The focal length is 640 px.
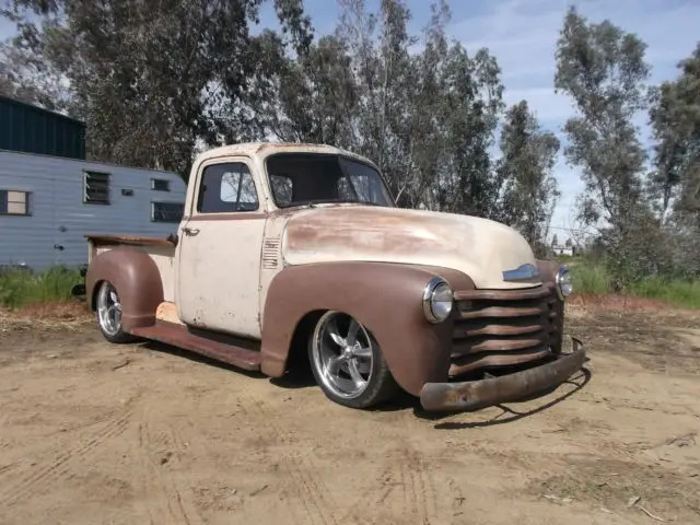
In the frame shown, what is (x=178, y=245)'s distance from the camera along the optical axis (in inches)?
235

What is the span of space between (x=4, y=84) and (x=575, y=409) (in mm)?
29352

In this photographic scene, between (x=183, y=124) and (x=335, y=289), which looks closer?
(x=335, y=289)

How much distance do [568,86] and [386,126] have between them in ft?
32.1

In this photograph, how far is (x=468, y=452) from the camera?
3.66 meters

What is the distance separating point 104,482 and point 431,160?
18774 mm

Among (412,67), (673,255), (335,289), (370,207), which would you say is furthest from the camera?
(412,67)

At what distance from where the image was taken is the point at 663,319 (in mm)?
9680

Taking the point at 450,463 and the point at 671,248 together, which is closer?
the point at 450,463

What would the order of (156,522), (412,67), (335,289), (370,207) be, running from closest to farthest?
1. (156,522)
2. (335,289)
3. (370,207)
4. (412,67)

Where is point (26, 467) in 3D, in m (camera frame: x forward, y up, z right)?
(3.49, -1.12, -1.77)

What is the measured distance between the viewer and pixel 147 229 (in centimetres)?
1366

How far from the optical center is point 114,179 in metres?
13.1

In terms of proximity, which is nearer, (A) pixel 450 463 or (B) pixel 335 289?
(A) pixel 450 463

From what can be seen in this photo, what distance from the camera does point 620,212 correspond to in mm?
18922

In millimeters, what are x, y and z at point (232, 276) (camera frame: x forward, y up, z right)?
(5297, -114, -979)

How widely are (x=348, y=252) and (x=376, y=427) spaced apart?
4.11 feet

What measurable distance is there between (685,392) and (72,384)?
501 centimetres

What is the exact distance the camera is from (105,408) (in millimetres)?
4551

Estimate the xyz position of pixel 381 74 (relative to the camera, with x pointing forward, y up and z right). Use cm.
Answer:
(2039, 602, 100)

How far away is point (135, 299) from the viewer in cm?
632

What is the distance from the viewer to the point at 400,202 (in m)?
21.5

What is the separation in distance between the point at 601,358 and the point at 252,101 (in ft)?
59.1
